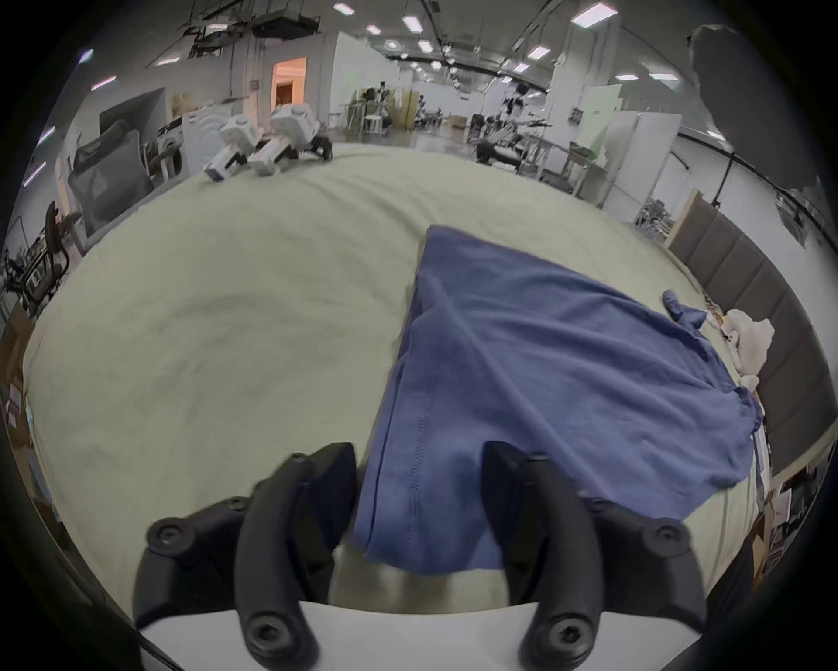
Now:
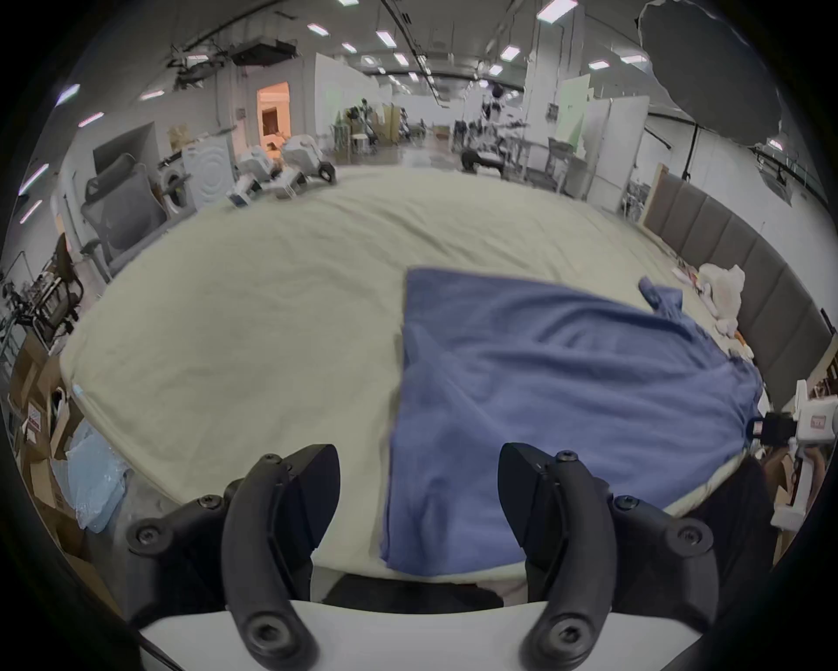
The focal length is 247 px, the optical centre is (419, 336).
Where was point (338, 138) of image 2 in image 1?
[351, 118]
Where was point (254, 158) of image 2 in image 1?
[239, 126]
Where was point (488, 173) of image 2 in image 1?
[503, 168]
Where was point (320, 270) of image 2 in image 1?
[264, 299]
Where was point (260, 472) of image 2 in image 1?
on the gripper
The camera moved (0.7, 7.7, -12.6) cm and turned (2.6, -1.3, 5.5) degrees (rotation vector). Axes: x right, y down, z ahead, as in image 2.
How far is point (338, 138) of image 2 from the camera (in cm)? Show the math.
Match in image 1: (351, 118)
Lens distortion: too large to triangulate
Depth by eye: about 454.3 cm
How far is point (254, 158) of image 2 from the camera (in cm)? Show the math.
Match in image 1: (239, 126)
Lens distortion: too large to triangulate
Depth by eye: about 53.3 cm
